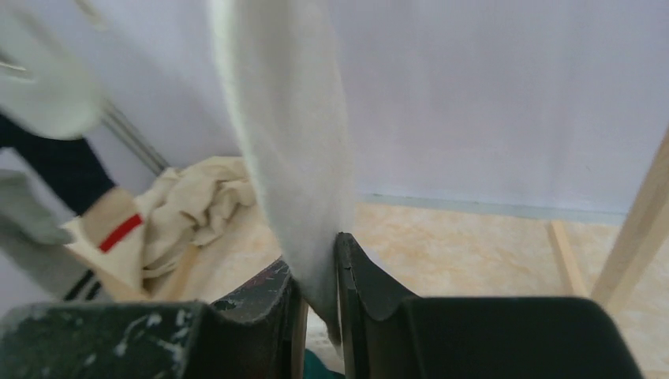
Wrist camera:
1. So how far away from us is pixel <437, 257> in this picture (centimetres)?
48.2
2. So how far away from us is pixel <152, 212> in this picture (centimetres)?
60.2
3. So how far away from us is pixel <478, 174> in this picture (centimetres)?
50.3
